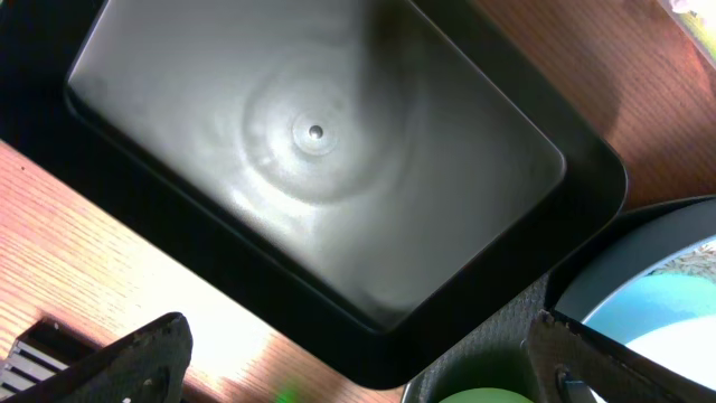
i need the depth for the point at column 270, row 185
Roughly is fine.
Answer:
0.22 m
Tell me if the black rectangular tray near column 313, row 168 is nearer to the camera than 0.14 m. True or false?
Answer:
false
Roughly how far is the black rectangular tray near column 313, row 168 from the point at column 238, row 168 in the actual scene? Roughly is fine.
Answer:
0.05 m
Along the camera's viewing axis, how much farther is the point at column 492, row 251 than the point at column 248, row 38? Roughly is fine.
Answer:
0.03 m
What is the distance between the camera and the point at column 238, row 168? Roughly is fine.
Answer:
0.22 m
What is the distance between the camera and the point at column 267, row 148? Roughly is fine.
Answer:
0.21 m
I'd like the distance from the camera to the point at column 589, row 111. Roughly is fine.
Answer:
0.20 m
